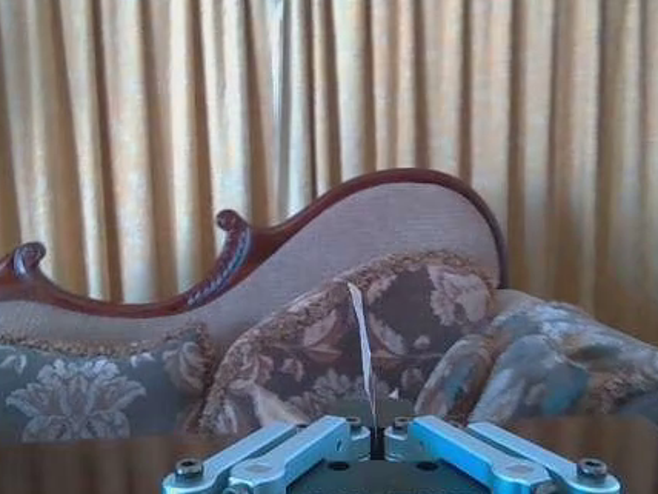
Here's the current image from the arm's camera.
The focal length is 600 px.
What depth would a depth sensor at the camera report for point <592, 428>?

0.6m

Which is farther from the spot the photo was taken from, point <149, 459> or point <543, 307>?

Point <543, 307>

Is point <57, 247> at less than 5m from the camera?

Yep

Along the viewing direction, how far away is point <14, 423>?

1.4m

